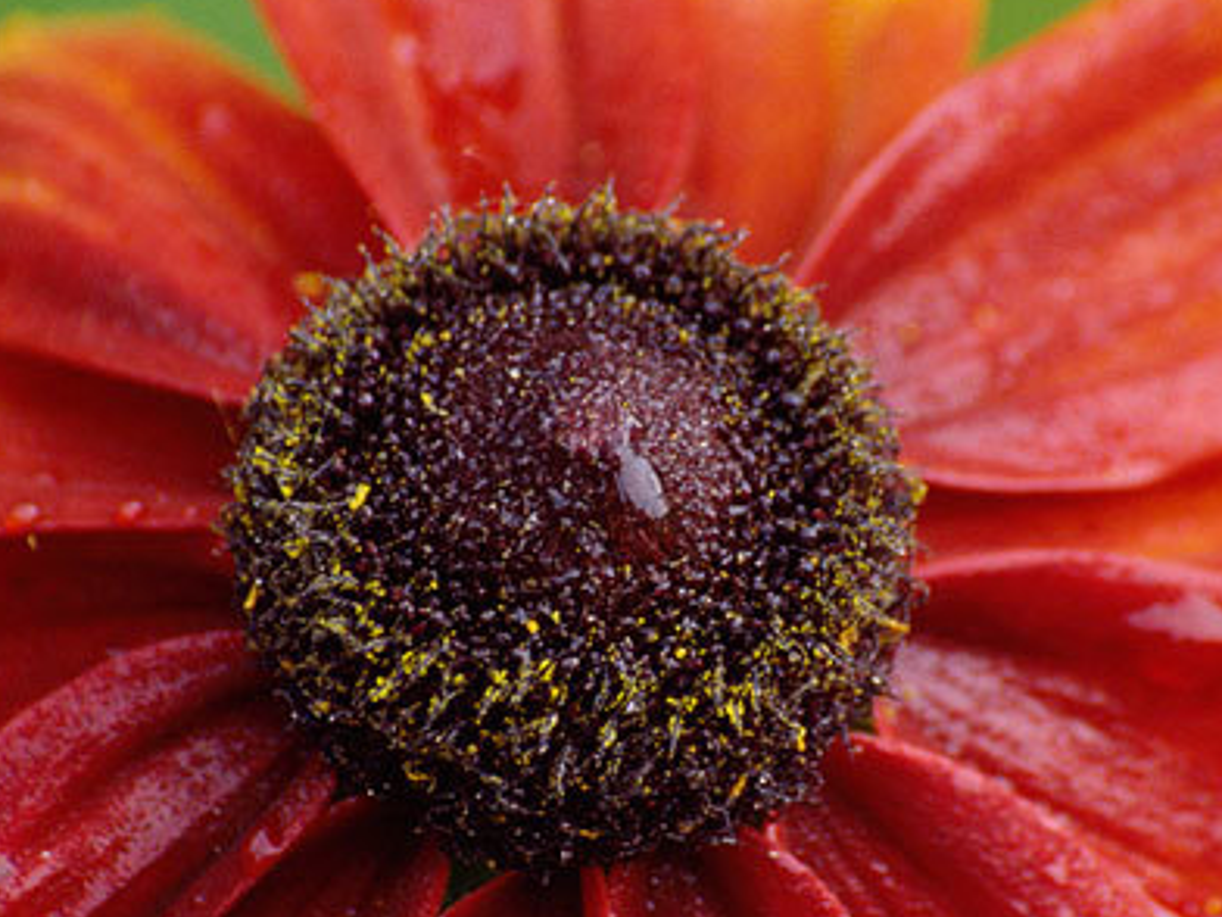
The disc floret @ (x=568, y=534) — how wide is it in reality (meters)? No need to be exact. -> 0.02 m
What distance separates the orange petal @ (x=54, y=201) from the disc floret @ (x=568, y=534) (meters)? No need to be exact. -> 0.02 m
